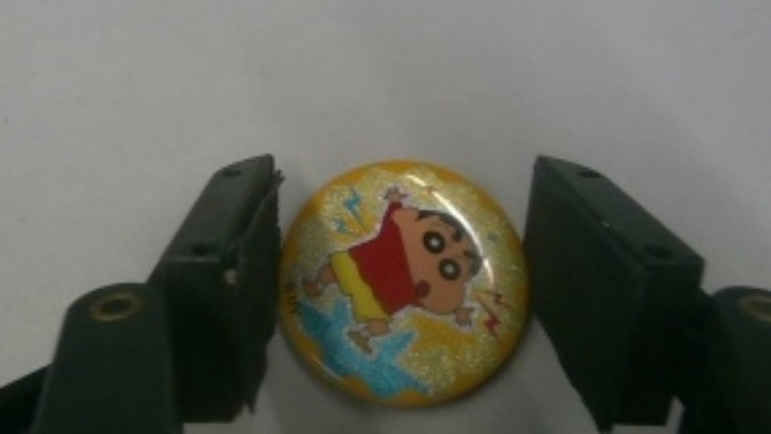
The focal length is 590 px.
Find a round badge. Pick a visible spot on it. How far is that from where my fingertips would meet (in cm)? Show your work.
Where the fingertips would meet: at (390, 209), depth: about 11.2 cm
Round badge: at (403, 254), depth: about 10.5 cm
Ahead = object depth - fingertip depth = 10.5 - 11.2 = -0.7 cm
Right of the fingertips: about 0.2 cm
Down from the fingertips: about 0.8 cm
Distance = sqrt(ahead^2 + right^2 + down^2) = sqrt((-0.7)^2 + 0.2^2 + 0.8^2) = 1.1 cm
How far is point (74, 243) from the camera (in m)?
0.11
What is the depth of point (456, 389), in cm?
9.6
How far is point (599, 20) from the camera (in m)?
0.14
